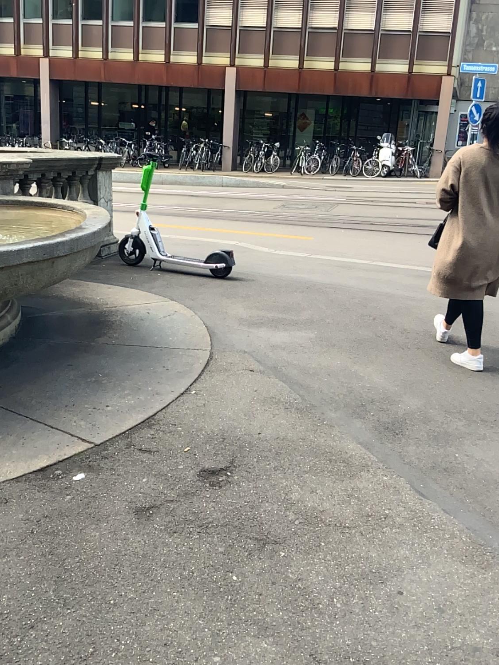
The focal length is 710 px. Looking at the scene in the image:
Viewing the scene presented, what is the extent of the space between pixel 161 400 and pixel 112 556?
137cm

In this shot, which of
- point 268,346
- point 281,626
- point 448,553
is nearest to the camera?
point 281,626

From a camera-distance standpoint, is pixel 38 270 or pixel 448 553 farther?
pixel 38 270

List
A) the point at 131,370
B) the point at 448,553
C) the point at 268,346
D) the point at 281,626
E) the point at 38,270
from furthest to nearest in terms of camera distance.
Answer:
the point at 268,346, the point at 131,370, the point at 38,270, the point at 448,553, the point at 281,626

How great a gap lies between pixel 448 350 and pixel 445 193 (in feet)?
3.49

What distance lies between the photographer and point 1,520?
2608mm

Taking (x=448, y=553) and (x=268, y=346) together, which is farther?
(x=268, y=346)

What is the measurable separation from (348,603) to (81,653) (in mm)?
829

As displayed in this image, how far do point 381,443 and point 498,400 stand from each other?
1.02 metres

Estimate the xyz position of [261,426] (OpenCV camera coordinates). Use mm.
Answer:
(61, 471, 3557)

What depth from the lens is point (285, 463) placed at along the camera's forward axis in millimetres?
3194

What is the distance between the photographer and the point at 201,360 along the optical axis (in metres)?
4.39

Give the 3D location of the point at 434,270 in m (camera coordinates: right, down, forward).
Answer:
(1.19, -0.40, 4.55)

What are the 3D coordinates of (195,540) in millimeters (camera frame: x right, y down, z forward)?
(-196, 748, 2577)

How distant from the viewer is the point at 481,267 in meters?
4.42

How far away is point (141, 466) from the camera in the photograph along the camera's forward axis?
3.08m

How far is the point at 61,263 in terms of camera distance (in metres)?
3.97

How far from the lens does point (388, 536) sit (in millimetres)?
2660

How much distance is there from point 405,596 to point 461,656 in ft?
0.93

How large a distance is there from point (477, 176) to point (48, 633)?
350 cm

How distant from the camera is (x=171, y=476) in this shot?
9.90 ft

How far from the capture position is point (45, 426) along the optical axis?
337 centimetres
